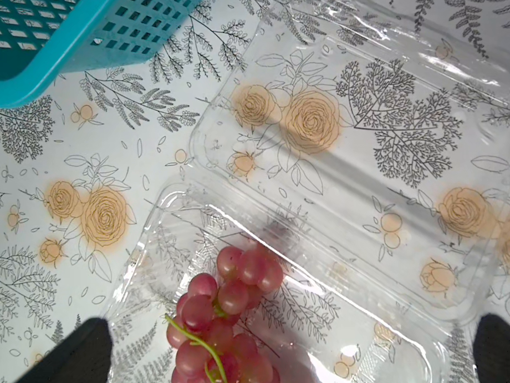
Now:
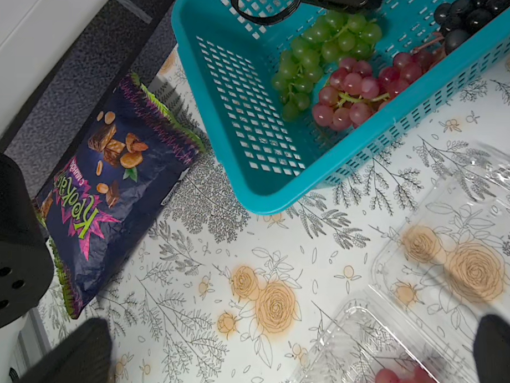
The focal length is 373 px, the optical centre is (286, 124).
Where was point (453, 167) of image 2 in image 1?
[280, 10]
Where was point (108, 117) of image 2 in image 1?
out of view
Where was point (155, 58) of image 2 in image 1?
out of view
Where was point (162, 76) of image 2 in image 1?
out of view
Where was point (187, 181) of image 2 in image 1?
out of view
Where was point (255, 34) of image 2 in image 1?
out of view
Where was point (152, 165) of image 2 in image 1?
out of view
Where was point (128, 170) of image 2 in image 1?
out of view
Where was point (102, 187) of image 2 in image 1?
out of view
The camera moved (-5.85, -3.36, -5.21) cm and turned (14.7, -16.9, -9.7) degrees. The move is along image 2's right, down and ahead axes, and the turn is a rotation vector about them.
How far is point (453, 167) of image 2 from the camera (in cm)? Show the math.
Match in image 1: (280, 10)
Lens distortion: small, but non-square pixels can throw off triangulation
Estimated depth ~ 30.8 cm
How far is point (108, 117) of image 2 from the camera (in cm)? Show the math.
Match in image 1: out of view, so can't triangulate
Estimated depth ~ 48.5 cm
